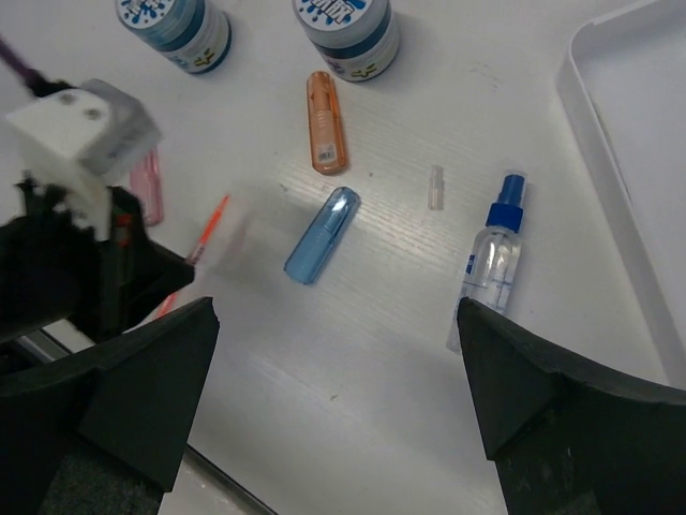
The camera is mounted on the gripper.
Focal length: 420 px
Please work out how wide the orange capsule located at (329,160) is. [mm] 25mm.
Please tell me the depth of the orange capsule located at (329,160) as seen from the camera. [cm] 33.2cm.
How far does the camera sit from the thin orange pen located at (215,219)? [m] 0.372m.
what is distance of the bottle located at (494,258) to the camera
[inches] 11.1in.
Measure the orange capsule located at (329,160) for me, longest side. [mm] 87mm.
